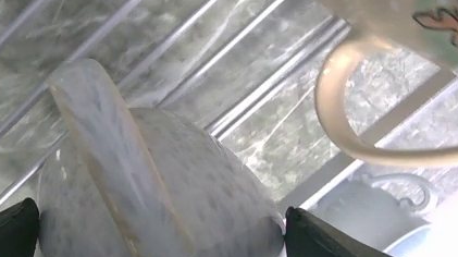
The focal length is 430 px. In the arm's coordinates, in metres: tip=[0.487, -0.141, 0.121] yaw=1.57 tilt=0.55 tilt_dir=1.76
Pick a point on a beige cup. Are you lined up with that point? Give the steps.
Beige cup: pixel (420, 4)
Spot straight below the gripper: (164, 218)
Error right in the picture ≈ 0.108 m
Error up in the picture ≈ 0.052 m
Picture right, in the arm's axes = (cos(yaw), sin(yaw)) = (cos(1.57), sin(1.57)) = (0.001, 1.000)
Picture up, in the arm's axes = (-sin(yaw), cos(yaw)) = (-1.000, 0.001)
Move = error right * picture right + error up * picture up = 0.108 * (0.001, 1.000) + 0.052 * (-1.000, 0.001) = (-0.052, 0.108) m
New position = tip + move = (0.487, -0.141) + (-0.052, 0.108) = (0.435, -0.033) m
Length of the move = sqrt((-0.052)^2 + 0.108^2) = 0.120 m
Lined up (within 0.02 m)? 0.120 >= 0.02, so no
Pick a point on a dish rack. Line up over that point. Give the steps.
Dish rack: pixel (333, 28)
Spot straight below the gripper: (164, 218)
Error right in the picture ≈ 0.175 m
Error up in the picture ≈ -0.013 m (measured in the arm's xy plane; from this camera angle, the point appears above the landing spot)
Picture right, in the arm's axes = (cos(yaw), sin(yaw)) = (cos(1.57), sin(1.57)) = (0.001, 1.000)
Picture up, in the arm's axes = (-sin(yaw), cos(yaw)) = (-1.000, 0.001)
Move = error right * picture right + error up * picture up = 0.175 * (0.001, 1.000) + (-0.013) * (-1.000, 0.001) = (0.013, 0.175) m
New position = tip + move = (0.487, -0.141) + (0.013, 0.175) = (0.500, 0.034) m
Length of the move = sqrt(0.013^2 + 0.175^2) = 0.175 m
Already lined up (within 0.02 m)? 0.175 >= 0.02, so no
